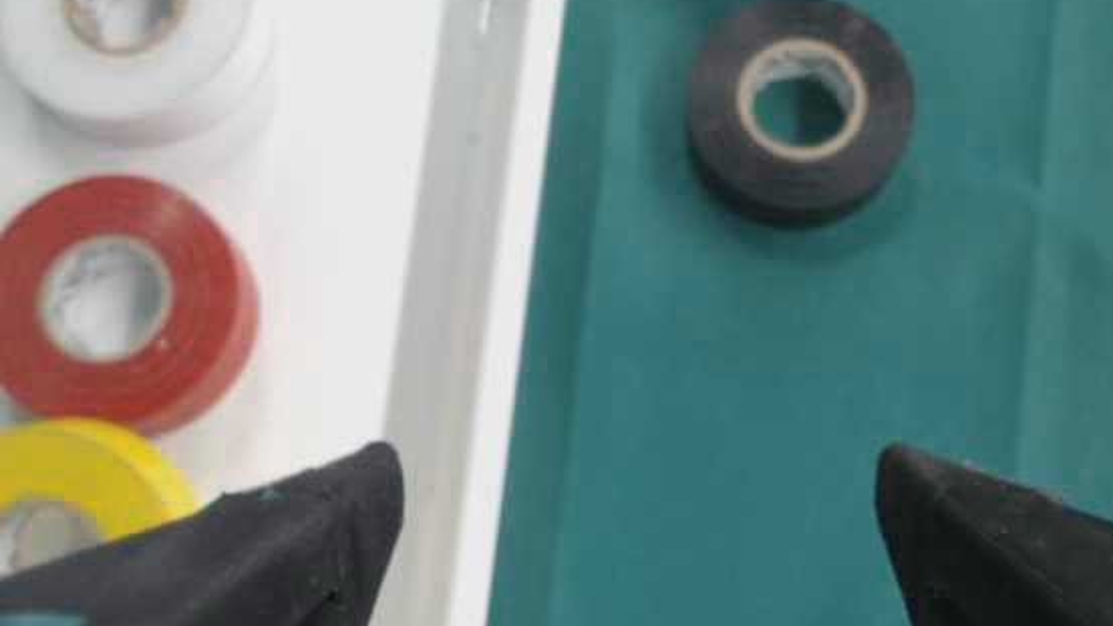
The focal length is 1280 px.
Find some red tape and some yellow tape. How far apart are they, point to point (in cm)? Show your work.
Red tape: pixel (186, 367), depth ≈ 35.5 cm
Yellow tape: pixel (91, 465), depth ≈ 33.4 cm
Offset in the image plane ≈ 3.2 cm
Depth offset = 35.5 - 33.4 = 2.1 cm
Total distance = √(offset in the image plane² + depth offset²) = √(3.2² + 2.1²) = 3.8 cm
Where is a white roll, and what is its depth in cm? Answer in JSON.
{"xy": [141, 49], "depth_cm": 37.1}
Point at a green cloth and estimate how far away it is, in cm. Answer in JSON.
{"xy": [1053, 306], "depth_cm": 38.2}
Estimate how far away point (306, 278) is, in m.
0.382
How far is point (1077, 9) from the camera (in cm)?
39.9
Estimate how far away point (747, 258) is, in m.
0.385
